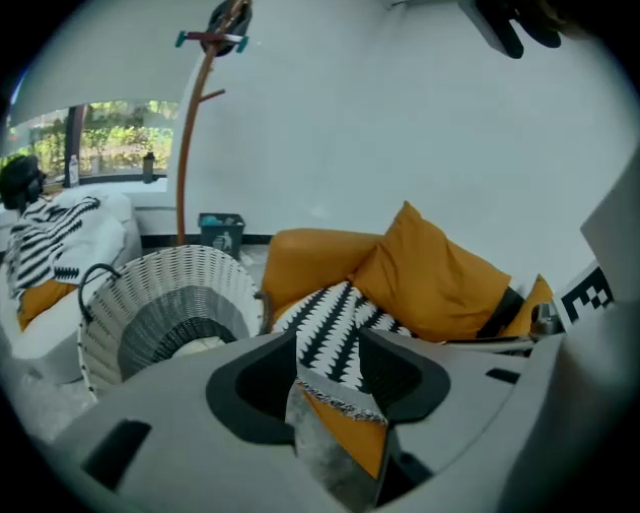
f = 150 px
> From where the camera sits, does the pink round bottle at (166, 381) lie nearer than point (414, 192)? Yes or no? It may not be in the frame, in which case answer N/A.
N/A
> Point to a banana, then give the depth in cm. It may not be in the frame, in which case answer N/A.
N/A
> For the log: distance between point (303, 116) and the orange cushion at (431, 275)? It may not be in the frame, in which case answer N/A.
roughly 107.8 cm
